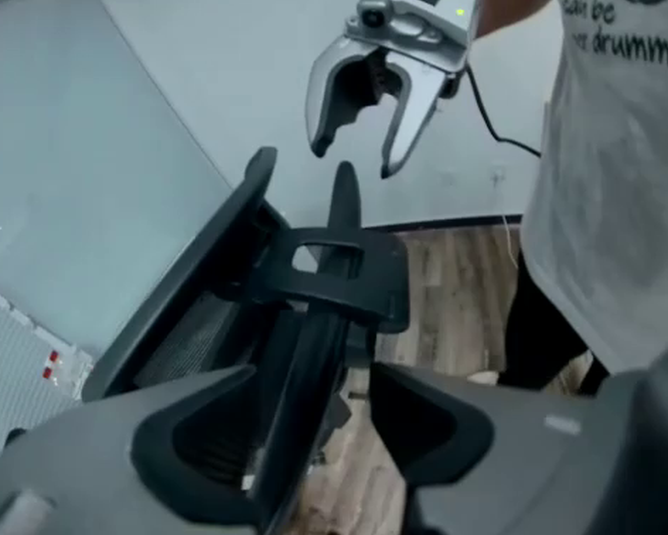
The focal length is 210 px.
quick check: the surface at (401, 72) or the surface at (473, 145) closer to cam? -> surface at (401, 72)
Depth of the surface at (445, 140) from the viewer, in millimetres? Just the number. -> 960
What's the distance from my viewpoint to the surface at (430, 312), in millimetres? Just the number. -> 1131
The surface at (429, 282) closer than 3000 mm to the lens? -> yes
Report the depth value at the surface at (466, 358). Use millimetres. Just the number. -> 930
